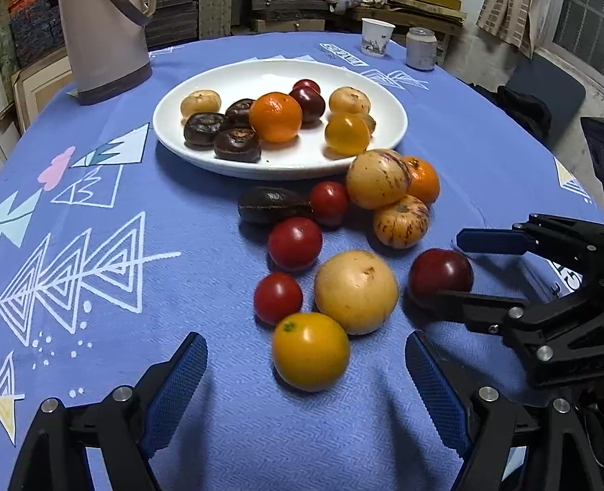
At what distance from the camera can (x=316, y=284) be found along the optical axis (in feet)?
0.488

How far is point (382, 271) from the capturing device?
5.58 inches

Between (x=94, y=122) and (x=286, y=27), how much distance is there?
4.107 feet

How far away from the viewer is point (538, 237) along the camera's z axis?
0.146m

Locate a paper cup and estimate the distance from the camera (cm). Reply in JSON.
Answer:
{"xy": [376, 36], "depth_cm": 47.6}

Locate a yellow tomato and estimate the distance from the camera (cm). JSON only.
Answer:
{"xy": [311, 352], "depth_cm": 11.5}

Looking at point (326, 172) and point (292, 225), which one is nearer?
point (292, 225)

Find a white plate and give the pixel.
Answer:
[194, 153]

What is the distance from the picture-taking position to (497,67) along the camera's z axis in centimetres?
113.4

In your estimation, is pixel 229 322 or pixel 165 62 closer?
pixel 229 322

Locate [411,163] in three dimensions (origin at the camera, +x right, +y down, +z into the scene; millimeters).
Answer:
(81, -62, 197)

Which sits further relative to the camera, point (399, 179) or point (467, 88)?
point (467, 88)

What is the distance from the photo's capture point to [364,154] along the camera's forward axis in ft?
0.574

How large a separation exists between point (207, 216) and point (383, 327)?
143mm

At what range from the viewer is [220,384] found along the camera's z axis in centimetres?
13.3

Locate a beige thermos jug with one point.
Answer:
(103, 20)

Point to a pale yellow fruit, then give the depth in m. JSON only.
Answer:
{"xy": [355, 291], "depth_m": 0.136}

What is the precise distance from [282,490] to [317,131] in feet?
0.943

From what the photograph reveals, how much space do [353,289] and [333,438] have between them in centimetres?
7.6

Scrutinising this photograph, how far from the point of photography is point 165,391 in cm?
7.4

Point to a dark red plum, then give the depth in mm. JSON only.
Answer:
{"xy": [439, 272], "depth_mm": 145}

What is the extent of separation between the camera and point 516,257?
0.196 metres

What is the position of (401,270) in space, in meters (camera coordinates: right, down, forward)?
(0.067, 0.017, 0.184)
